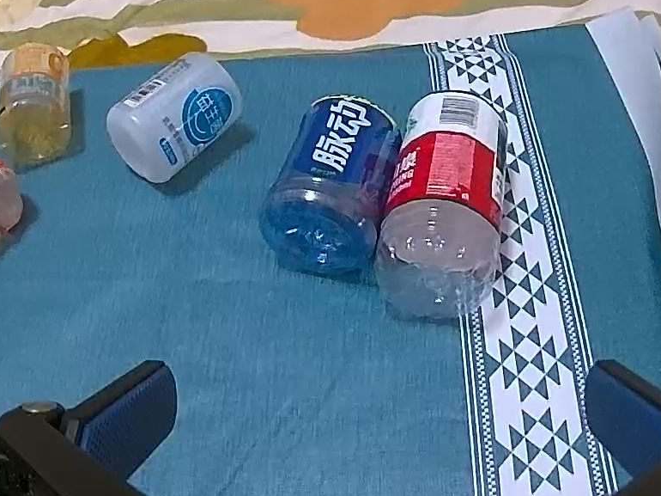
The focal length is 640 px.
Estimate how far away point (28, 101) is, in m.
0.40
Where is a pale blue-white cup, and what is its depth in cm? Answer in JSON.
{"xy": [175, 115], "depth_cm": 38.2}
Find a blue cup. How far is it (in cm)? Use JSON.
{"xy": [332, 191], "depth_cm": 32.8}
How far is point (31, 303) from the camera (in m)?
0.36
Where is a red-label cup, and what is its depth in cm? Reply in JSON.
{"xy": [444, 204], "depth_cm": 32.2}
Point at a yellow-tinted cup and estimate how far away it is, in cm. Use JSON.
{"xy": [33, 105], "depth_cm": 39.8}
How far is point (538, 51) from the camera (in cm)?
50.5
